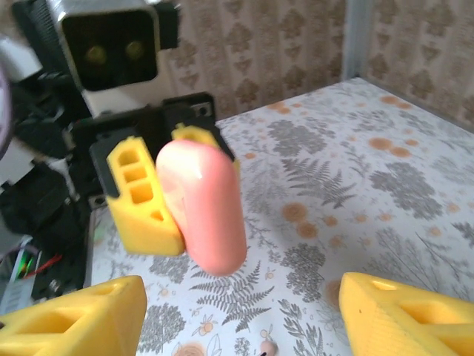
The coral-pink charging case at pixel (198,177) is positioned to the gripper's left.
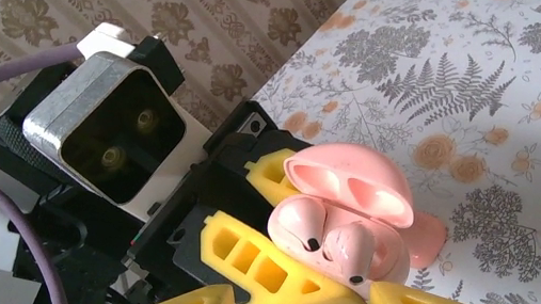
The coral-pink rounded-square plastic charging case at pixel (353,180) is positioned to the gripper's right.
